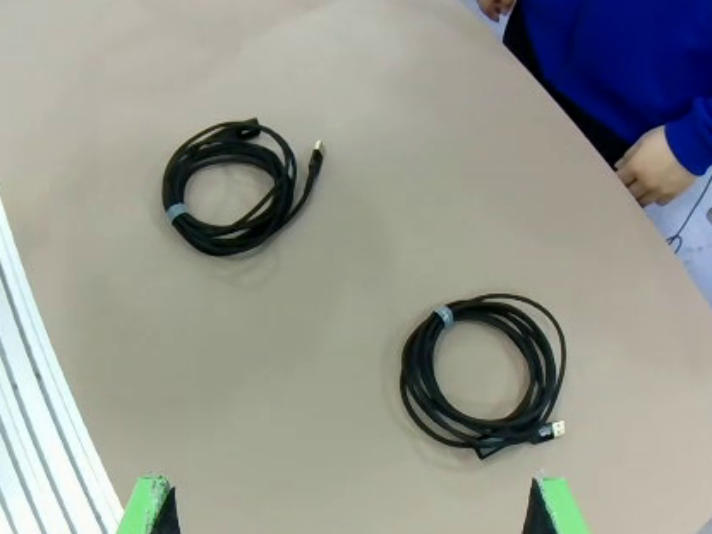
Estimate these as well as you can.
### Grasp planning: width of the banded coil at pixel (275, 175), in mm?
131 millimeters.

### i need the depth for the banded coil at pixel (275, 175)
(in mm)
562 millimeters.

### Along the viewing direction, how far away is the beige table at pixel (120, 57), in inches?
24.2 inches.

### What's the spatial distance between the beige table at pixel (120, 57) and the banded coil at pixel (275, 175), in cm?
24.9 centimeters.

